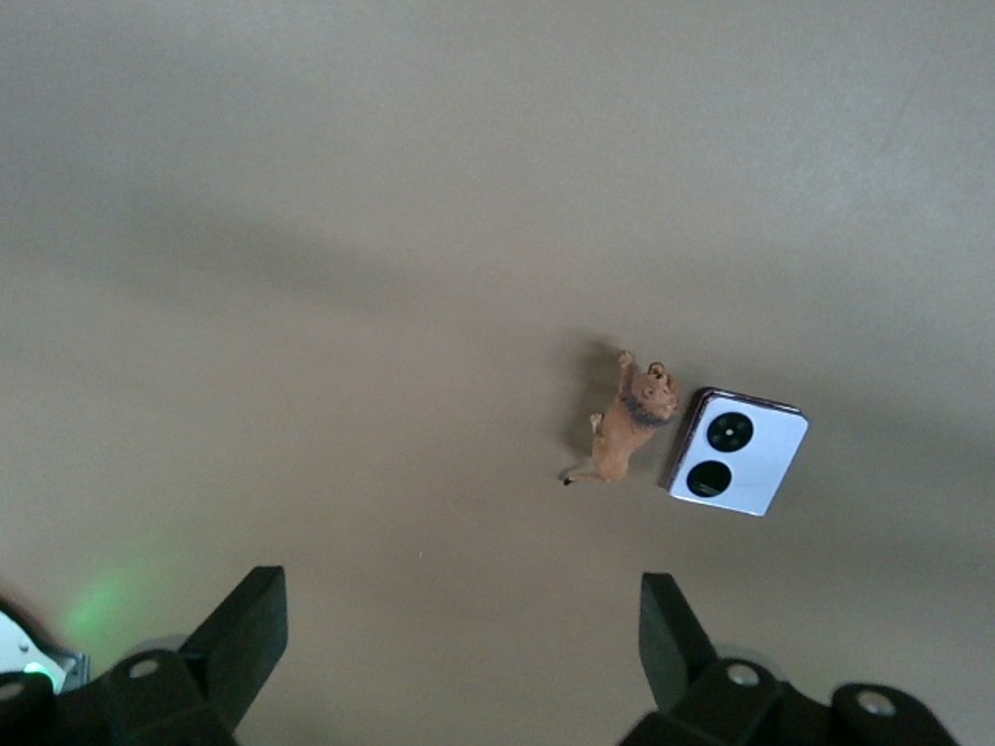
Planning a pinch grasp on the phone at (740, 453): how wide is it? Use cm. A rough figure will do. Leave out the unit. 8
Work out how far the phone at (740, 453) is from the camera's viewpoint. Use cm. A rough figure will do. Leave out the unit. 42
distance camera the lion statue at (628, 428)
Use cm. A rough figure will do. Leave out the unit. 38
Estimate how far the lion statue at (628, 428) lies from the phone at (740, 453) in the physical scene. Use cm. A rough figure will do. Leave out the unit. 10
